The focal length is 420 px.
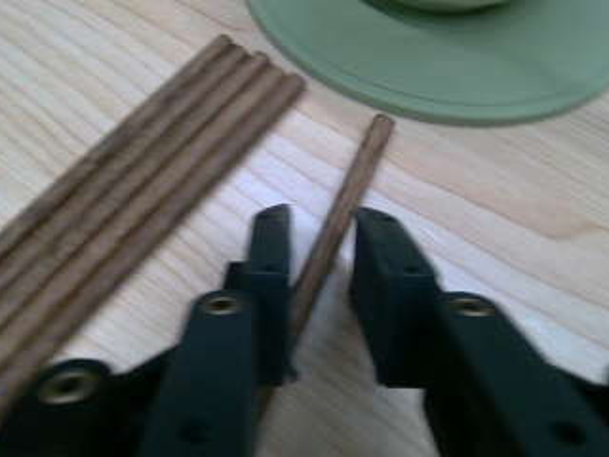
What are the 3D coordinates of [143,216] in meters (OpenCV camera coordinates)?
(-0.044, -0.003, 0.112)

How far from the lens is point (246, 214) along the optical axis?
4.67 inches

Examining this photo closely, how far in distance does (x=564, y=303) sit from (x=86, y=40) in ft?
0.572

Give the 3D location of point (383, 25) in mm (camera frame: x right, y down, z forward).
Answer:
(28, -73, 149)

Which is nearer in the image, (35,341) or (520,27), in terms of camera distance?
(35,341)

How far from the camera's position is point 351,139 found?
0.133 meters

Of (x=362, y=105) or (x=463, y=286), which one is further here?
(x=362, y=105)

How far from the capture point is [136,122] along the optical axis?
0.403 ft

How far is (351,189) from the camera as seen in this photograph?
123 millimetres

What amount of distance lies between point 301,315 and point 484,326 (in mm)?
51

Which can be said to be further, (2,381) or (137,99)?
(137,99)

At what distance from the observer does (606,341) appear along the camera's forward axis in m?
0.110

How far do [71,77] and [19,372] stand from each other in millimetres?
96

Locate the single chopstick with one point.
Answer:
(341, 210)

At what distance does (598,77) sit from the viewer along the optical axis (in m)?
0.146

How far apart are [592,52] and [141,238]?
16.6 centimetres

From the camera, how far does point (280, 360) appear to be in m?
0.076

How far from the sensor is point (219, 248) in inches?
4.47
